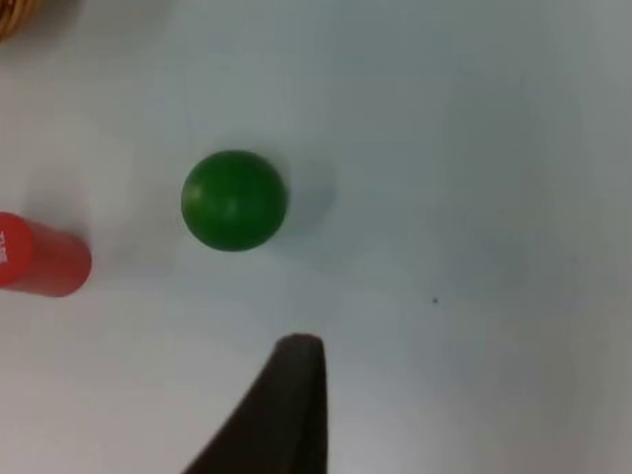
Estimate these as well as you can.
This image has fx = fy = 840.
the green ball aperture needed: 4 cm
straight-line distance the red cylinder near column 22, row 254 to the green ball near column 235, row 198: 8 cm
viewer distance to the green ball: 34 cm
